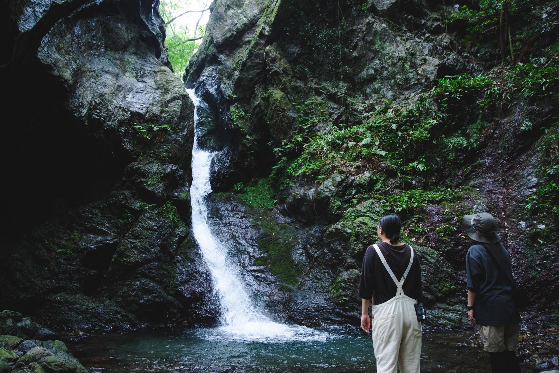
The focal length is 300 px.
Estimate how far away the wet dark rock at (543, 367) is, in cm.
398.8
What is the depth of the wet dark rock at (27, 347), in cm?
443.8
